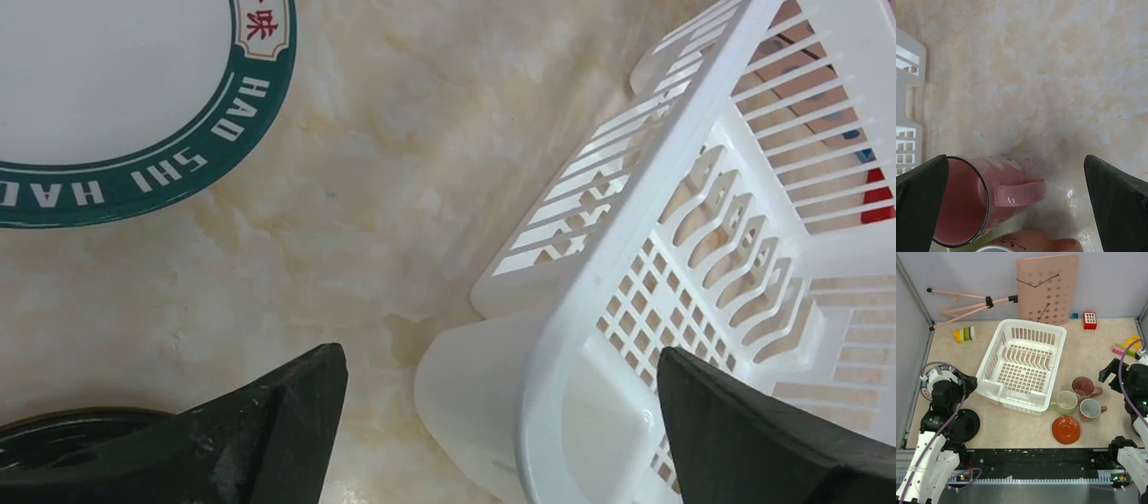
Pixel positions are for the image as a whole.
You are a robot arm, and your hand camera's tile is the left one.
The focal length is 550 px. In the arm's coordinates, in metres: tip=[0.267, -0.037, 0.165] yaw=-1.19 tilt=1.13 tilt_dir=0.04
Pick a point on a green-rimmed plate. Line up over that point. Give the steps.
Green-rimmed plate: pixel (94, 89)
Going straight down, the gripper lands at: (318, 365)
Offset right in the image ≈ -0.102 m
Offset up in the image ≈ 0.112 m
Image right, in the arm's axes = (cos(yaw), sin(yaw)) = (cos(-1.19), sin(-1.19)) = (0.372, -0.928)
Image up, in the arm's axes = (-sin(yaw), cos(yaw)) = (0.928, 0.372)
Move = offset right · image right + offset up · image up = -0.102 · (0.372, -0.928) + 0.112 · (0.928, 0.372) = (0.066, 0.136) m
Target = tip + move = (0.267, -0.037) + (0.066, 0.136) = (0.333, 0.099) m
Length of the move = √(0.066² + 0.136²) = 0.151 m
Already lined up (within 0.02 m)? 0.151 ≥ 0.02, so no
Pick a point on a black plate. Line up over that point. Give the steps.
Black plate: pixel (30, 429)
Going straight down, the gripper lands at: (318, 365)
Offset right in the image ≈ -0.107 m
Offset up in the image ≈ -0.026 m
Image right, in the arm's axes = (cos(yaw), sin(yaw)) = (cos(-1.19), sin(-1.19)) = (0.372, -0.928)
Image up, in the arm's axes = (-sin(yaw), cos(yaw)) = (0.928, 0.372)
Move = offset right · image right + offset up · image up = -0.107 · (0.372, -0.928) + (-0.026) · (0.928, 0.372) = (-0.064, 0.090) m
Target = tip + move = (0.267, -0.037) + (-0.064, 0.090) = (0.203, 0.053) m
Length of the move = √((-0.064)² + 0.090²) = 0.110 m
Already lined up (within 0.02 m)? 0.110 ≥ 0.02, so no
